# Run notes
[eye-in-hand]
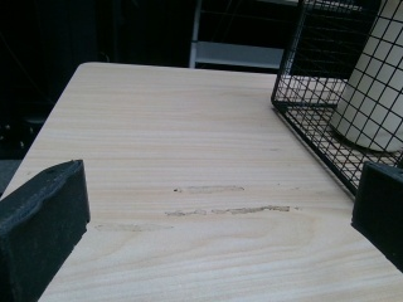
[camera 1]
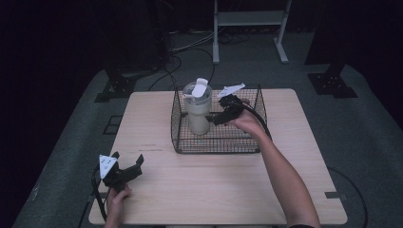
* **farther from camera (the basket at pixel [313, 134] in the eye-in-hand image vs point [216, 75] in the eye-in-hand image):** point [216, 75] in the eye-in-hand image
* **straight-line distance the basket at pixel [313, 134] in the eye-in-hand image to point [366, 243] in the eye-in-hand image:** 15.8 cm
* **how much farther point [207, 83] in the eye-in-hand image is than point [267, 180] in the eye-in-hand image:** 19.4 cm
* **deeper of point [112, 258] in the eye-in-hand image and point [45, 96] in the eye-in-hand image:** point [45, 96] in the eye-in-hand image
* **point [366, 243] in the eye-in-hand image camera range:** 19.3 cm
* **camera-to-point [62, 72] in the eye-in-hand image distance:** 130.0 cm
